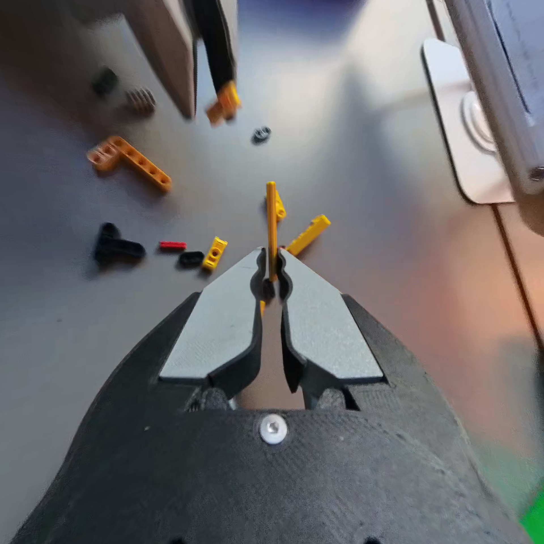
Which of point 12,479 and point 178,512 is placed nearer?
point 178,512

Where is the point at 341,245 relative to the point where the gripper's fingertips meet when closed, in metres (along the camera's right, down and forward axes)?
(0.061, -0.009, 0.046)

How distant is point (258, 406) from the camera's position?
15.2cm

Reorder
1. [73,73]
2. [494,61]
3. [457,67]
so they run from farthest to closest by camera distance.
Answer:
[457,67], [494,61], [73,73]

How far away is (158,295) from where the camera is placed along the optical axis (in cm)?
14.1

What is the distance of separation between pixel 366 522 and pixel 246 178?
0.594 feet

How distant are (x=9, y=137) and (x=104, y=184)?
0.05m

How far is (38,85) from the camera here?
133 mm

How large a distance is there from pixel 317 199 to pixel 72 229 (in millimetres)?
172

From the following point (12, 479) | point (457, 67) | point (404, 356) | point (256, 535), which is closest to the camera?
point (256, 535)

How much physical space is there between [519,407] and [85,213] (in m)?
0.44

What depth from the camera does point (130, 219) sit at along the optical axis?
141mm

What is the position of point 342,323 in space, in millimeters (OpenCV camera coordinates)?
(25, 18, 82)

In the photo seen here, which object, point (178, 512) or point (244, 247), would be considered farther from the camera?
point (244, 247)

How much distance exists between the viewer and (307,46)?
219 millimetres

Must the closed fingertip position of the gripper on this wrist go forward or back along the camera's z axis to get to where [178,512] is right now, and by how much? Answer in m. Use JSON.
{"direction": "back", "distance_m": 0.114}

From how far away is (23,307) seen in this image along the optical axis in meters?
0.12

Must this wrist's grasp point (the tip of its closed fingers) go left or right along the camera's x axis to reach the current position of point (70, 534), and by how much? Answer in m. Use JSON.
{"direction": "left", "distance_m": 0.032}

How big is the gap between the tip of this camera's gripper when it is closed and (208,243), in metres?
0.04

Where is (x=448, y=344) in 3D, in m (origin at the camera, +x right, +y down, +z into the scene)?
(0.177, 0.073, 0.229)

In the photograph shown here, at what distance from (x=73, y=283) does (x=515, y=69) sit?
37.4 cm

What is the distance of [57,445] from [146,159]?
0.16 meters

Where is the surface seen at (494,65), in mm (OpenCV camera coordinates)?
(191, -177, 196)

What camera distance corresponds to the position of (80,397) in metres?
0.12

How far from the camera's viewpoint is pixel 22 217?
0.12 meters

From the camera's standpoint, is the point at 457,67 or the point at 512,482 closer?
the point at 512,482

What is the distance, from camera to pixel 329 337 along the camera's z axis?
0.08 meters
